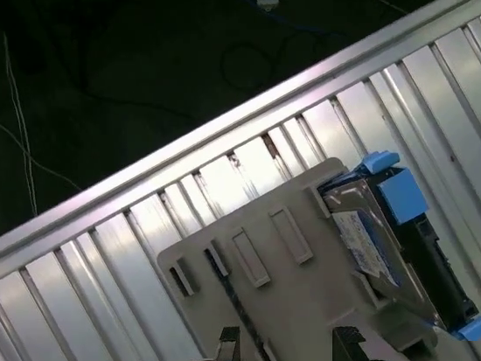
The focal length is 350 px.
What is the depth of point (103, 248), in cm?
35.0
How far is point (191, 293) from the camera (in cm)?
31.9
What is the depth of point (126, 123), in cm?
118.9
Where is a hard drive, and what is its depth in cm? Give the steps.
Location: (375, 202)
Opposite edges: (356, 167), (439, 327)
Apparent size = sqrt((439 - 356)**2 + (327 - 167)**2) = 180 px
True size ~ 10.8 cm
Depth = focal length * true size / apparent size = 350 * 10.8 / 180 = 21.0 cm
